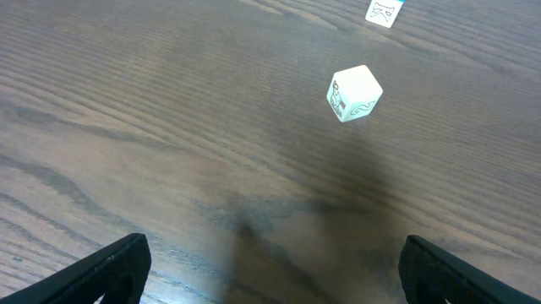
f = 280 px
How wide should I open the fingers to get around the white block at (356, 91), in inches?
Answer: Approximately 1.6 inches.
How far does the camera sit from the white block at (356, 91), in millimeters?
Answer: The depth is 208 millimeters.
